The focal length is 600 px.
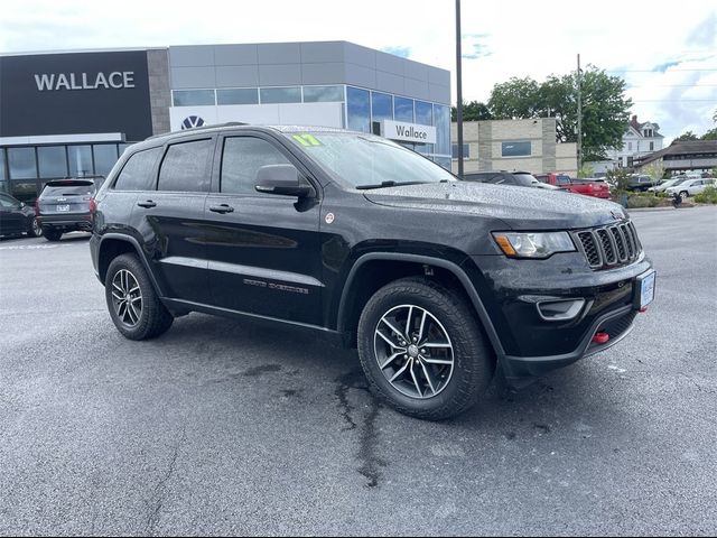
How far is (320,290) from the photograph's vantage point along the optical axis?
3.82 meters

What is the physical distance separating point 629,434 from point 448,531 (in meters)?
1.42

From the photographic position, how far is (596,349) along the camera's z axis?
3.26m

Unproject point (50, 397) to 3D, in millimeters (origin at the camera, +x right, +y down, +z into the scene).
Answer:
(-2080, 868, 4066)

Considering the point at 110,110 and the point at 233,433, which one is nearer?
the point at 233,433

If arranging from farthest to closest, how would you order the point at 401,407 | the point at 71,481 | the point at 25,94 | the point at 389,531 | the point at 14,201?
the point at 25,94, the point at 14,201, the point at 401,407, the point at 71,481, the point at 389,531

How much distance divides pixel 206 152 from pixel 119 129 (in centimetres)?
2331

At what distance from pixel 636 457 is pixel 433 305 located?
1.28m

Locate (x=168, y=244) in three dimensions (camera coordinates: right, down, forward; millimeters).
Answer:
(-1529, -194, 4840)

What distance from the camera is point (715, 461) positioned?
2.98 meters

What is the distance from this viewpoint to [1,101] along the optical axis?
25344 mm

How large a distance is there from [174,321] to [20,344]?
135cm

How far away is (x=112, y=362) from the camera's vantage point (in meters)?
4.79

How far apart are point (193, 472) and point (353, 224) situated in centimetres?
163

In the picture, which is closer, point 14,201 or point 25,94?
point 14,201

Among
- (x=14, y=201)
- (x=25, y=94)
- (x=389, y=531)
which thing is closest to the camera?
(x=389, y=531)

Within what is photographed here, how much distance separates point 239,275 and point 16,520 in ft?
6.84

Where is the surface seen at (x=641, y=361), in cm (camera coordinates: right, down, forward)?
(214, 70, 454)

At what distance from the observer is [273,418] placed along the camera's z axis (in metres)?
3.59

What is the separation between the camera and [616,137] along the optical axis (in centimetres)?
6481

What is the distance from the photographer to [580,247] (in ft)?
10.4

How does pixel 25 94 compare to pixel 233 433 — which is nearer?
pixel 233 433

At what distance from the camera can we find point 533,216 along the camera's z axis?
3150mm
